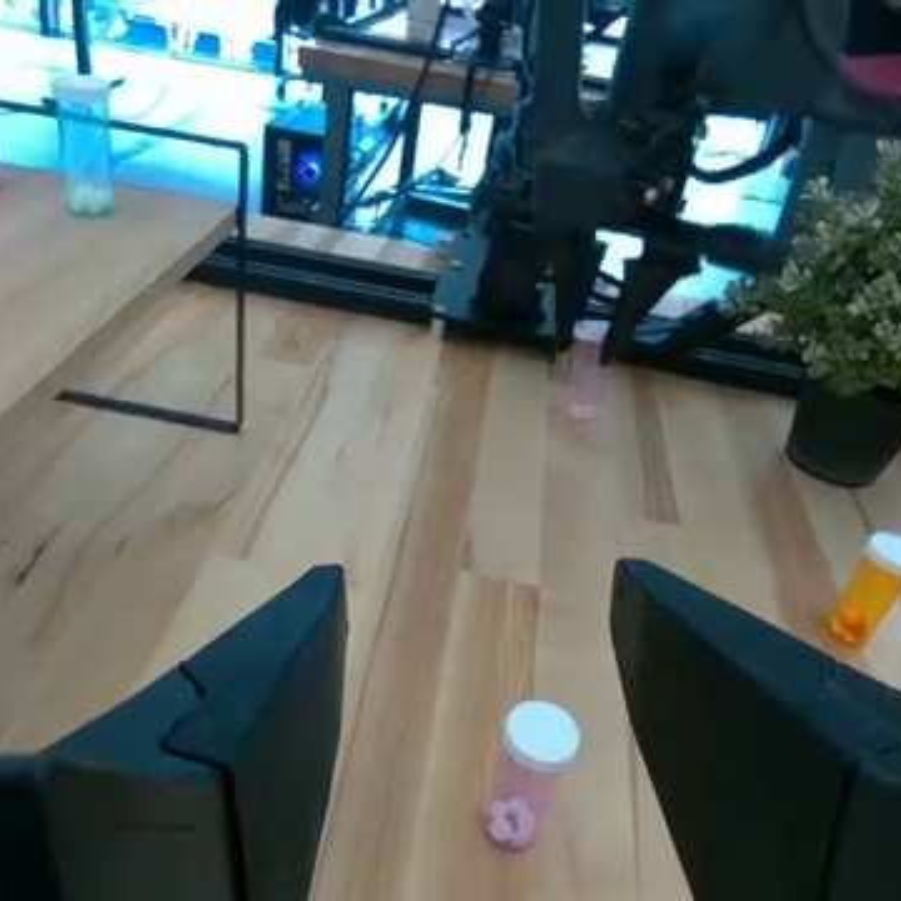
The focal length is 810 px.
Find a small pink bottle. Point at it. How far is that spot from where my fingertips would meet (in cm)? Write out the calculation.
Where the fingertips would meet: at (478, 600), depth ~ 11.0 cm
Small pink bottle: at (541, 729), depth ~ 28.9 cm
Ahead = object depth - fingertip depth = 28.9 - 11.0 = 17.9 cm
Right of the fingertips ~ 3.9 cm
Down from the fingertips ~ 7.8 cm
Distance = sqrt(ahead**2 + right**2 + down**2) = sqrt(17.9**2 + 3.9**2 + 7.8**2) = 19.9 cm
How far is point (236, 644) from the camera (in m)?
0.079
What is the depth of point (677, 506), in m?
0.525
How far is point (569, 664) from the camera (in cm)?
40.0
